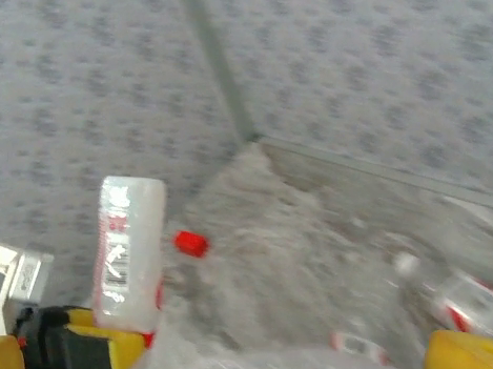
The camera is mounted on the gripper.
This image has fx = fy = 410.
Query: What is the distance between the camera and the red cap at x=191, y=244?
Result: Approx. 723 mm.
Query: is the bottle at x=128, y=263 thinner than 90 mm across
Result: Yes.
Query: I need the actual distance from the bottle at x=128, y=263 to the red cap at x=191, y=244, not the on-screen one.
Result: Approx. 390 mm.
